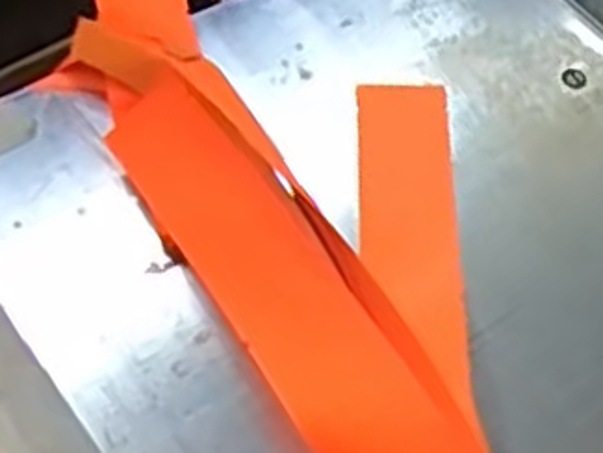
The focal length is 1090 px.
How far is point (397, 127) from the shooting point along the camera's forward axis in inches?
15.85

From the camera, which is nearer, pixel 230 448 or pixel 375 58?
pixel 230 448

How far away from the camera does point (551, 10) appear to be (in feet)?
1.43

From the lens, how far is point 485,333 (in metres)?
0.35

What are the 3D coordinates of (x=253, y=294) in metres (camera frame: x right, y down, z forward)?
(-0.014, 0.020, 0.341)

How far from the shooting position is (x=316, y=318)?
32.9 centimetres

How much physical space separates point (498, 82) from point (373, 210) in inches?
3.15

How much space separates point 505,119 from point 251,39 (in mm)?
103

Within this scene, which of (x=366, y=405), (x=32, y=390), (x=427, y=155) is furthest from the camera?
(x=427, y=155)

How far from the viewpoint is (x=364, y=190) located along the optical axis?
386 mm

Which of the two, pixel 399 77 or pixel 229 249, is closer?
pixel 229 249

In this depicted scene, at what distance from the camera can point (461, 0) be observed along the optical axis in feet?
1.45

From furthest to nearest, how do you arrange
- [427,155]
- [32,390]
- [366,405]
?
[427,155]
[32,390]
[366,405]

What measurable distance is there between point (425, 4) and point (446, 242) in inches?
4.75

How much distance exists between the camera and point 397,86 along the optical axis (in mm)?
414

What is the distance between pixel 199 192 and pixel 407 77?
0.334ft

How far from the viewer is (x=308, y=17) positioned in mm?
435

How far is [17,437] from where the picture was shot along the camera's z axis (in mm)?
339

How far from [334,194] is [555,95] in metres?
0.10

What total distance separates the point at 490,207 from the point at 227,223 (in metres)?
0.09

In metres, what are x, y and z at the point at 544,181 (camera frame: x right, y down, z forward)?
(0.088, -0.016, 0.391)

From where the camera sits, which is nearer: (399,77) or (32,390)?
(32,390)

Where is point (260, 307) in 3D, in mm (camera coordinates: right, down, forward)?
(-11, 24, 338)
